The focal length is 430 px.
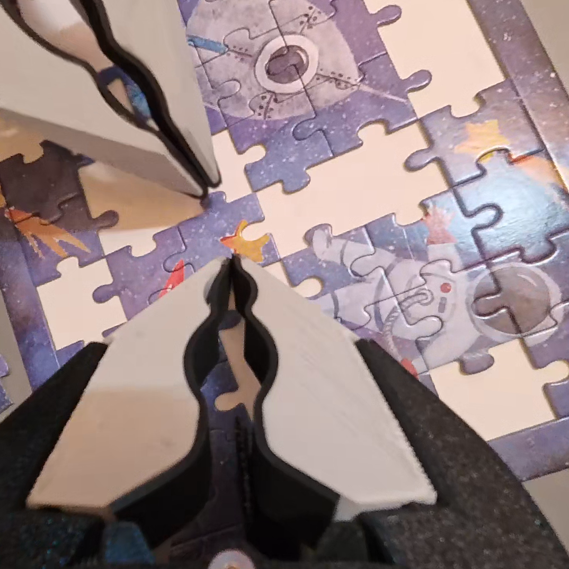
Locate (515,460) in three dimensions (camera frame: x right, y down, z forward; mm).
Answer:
(74, 58, 145)

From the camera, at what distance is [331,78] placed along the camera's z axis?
0.535 feet

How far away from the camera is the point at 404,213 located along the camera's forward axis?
15.8 cm

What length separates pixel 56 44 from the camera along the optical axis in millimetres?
171

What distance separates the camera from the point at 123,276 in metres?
0.158

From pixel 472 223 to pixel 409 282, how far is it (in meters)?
0.029

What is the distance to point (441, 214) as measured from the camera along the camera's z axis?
15.5 centimetres

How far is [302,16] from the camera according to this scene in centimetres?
16.6

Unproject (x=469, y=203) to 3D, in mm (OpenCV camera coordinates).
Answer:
(62, -27, 155)

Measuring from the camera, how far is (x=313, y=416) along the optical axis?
7.7 centimetres

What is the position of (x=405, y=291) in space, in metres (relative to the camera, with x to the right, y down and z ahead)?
(0.041, 0.003, 0.153)

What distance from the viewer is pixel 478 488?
0.222 feet

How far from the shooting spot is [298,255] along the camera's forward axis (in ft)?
0.512
